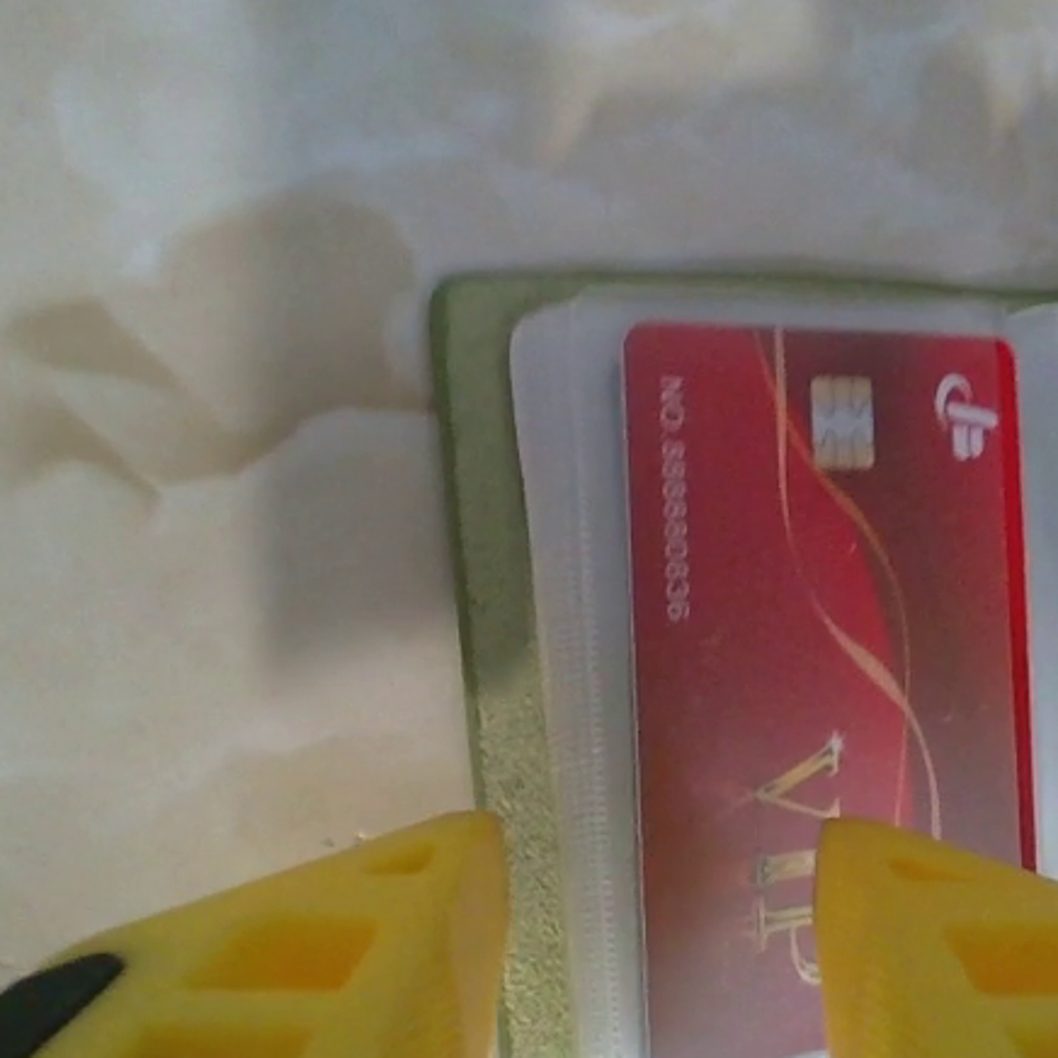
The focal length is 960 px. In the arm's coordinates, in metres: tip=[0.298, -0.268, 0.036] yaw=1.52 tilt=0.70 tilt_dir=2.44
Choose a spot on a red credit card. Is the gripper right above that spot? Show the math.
Red credit card: at (840, 653)
Spot straight below the gripper: (609, 835)
Error right in the image ≈ 0.028 m
Error up in the image ≈ 0.019 m
Image right, in the arm's axes = (cos(yaw), sin(yaw)) = (cos(1.52), sin(1.52)) = (0.051, 0.999)
Image up, in the arm's axes = (-sin(yaw), cos(yaw)) = (-0.999, 0.051)
Move = error right · image right + error up · image up = 0.028 · (0.051, 0.999) + 0.019 · (-0.999, 0.051) = (-0.018, 0.029) m
Target = tip + move = (0.298, -0.268) + (-0.018, 0.029) = (0.280, -0.239) m
Distance to move = √((-0.018)² + 0.029²) = 0.034 m
Lined up (within 0.02 m)? 0.034 ≥ 0.02, so no
